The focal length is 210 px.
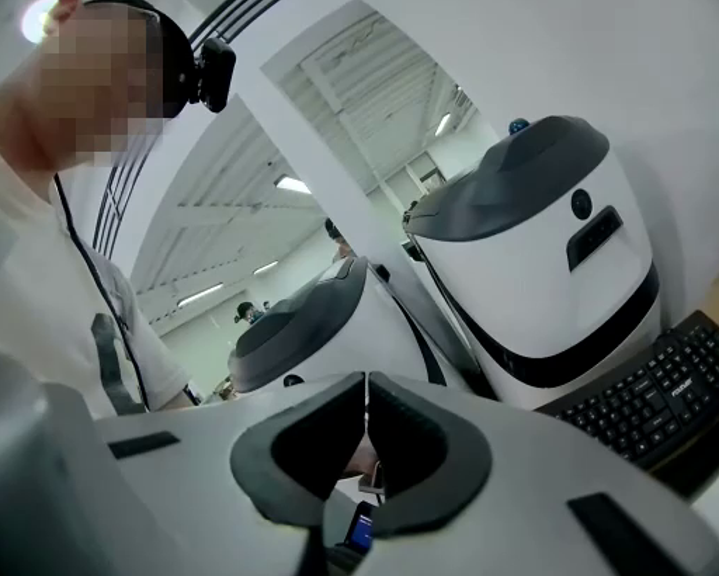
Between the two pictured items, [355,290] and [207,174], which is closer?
[355,290]

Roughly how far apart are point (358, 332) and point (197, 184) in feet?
7.11

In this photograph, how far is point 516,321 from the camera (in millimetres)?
360

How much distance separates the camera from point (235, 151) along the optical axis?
5.674 ft

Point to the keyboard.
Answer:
(663, 391)

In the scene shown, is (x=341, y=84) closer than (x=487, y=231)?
No

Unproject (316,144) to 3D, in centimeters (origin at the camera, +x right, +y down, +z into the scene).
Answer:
(-24.3, -79.5, 101.7)

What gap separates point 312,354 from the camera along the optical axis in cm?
43.1

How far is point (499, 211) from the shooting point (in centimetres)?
30.0

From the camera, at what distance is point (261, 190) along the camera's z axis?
107.00 inches

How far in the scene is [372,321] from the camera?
48.1cm

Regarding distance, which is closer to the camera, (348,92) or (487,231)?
(487,231)

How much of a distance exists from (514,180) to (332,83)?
2515 millimetres

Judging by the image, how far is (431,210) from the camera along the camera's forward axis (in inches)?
17.38

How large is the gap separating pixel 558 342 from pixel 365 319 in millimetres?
407

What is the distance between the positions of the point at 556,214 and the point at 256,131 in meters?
2.44

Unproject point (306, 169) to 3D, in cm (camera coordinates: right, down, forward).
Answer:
(-29.7, -65.5, 105.8)

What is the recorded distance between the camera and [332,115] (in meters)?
2.24
